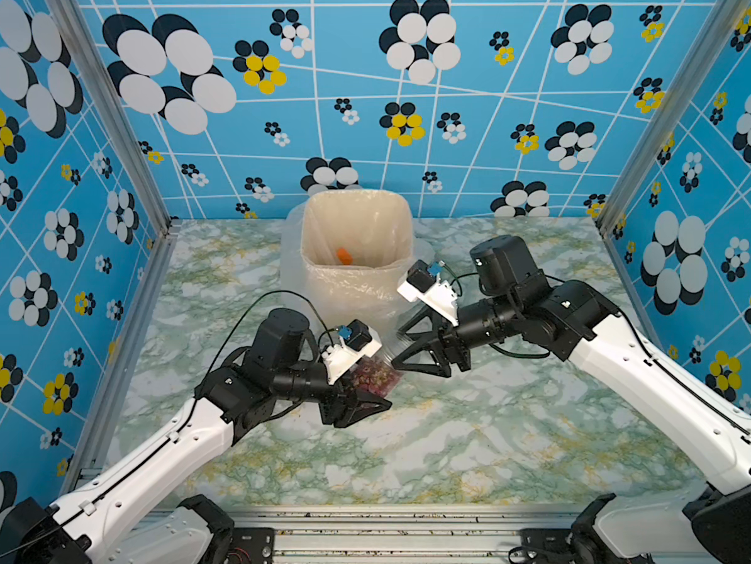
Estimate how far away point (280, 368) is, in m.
0.608
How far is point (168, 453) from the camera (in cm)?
48.8
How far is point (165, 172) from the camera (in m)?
1.143
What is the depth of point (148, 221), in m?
1.216
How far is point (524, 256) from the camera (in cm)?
56.7
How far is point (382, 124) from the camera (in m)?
1.053
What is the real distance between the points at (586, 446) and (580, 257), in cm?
47.8
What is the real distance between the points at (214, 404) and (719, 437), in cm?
51.2
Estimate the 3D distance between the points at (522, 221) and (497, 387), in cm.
49.6
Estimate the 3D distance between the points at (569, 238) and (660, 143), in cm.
29.0
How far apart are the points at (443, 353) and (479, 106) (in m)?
0.643
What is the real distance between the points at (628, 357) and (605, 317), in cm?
4.9
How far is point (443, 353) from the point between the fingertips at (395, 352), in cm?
9.4
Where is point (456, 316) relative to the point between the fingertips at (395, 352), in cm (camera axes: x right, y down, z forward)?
7.7, -5.8, -5.2
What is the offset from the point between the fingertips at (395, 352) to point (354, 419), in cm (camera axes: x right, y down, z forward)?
-6.0, 9.5, -0.8
